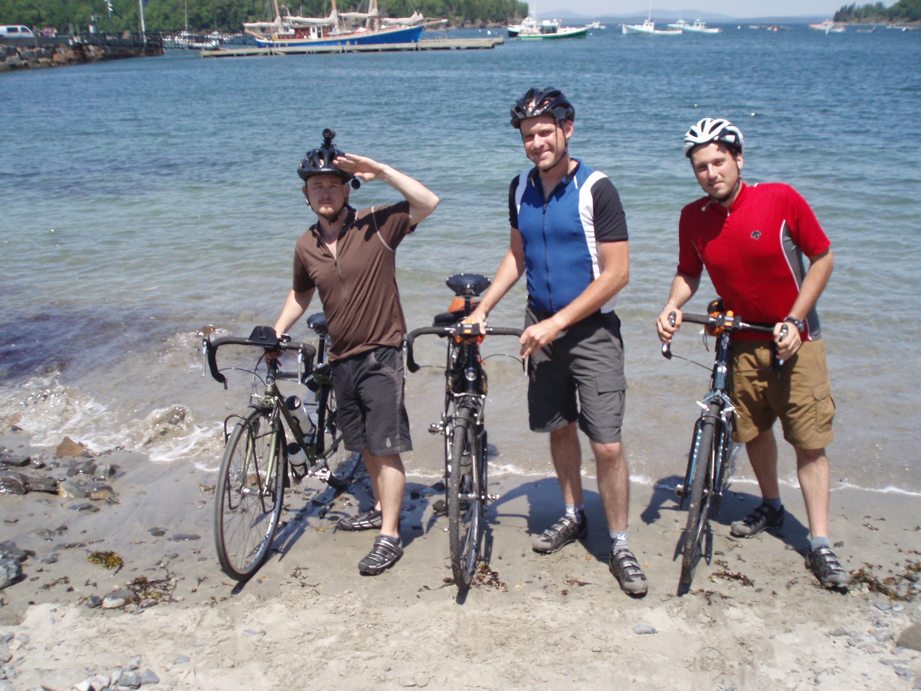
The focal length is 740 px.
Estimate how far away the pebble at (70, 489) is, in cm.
496.1
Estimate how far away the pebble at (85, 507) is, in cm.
477.7
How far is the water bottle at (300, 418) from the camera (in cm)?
447.7
